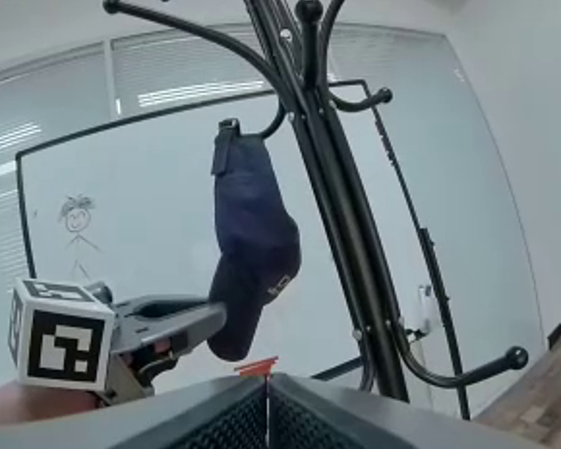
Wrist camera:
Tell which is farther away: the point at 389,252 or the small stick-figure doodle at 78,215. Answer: the point at 389,252
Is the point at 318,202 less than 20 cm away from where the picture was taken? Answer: no
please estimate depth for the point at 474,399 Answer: 123 cm
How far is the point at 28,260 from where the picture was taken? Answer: 66 cm
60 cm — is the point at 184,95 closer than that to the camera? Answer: no
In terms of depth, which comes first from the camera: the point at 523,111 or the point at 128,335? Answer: the point at 128,335
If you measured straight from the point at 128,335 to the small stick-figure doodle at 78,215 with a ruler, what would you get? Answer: 68 cm
